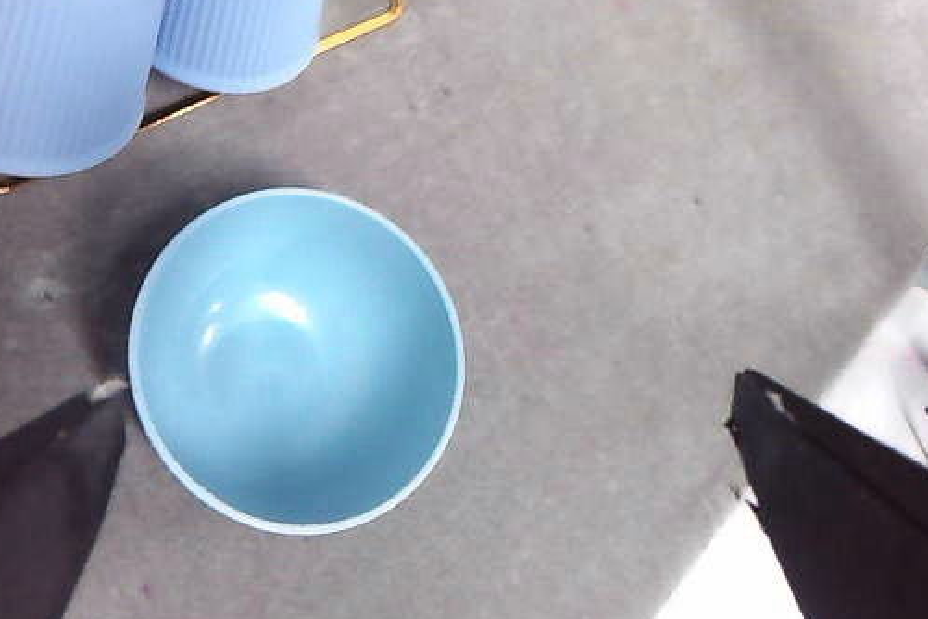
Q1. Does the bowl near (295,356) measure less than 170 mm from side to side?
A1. Yes.

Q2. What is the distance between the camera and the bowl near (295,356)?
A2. I'd say 341 mm.

